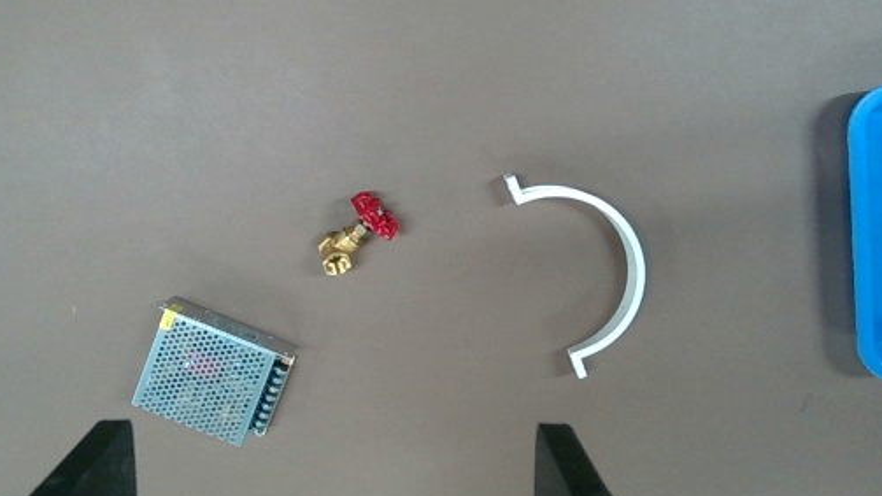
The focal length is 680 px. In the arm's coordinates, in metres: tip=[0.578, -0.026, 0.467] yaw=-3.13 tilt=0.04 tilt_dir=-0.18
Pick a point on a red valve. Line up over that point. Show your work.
Red valve: at (376, 214)
Spot straight below the gripper: (388, 233)
Error right in the image ≈ -0.011 m
Error up in the image ≈ 0.017 m
Image right, in the arm's axes = (cos(yaw), sin(yaw)) = (cos(-3.13), sin(-3.13)) = (-1.000, -0.012)
Image up, in the arm's axes = (-sin(yaw), cos(yaw)) = (0.012, -1.000)
Move = error right * image right + error up * image up = -0.011 * (-1.000, -0.012) + 0.017 * (0.012, -1.000) = (0.011, -0.017) m
Goal = tip + move = (0.578, -0.026) + (0.011, -0.017) = (0.589, -0.043) m
Distance to move = sqrt(0.011^2 + (-0.017)^2) = 0.02025 m
Lined up before the move (within 0.02 m)? 0.02025 >= 0.02, so no
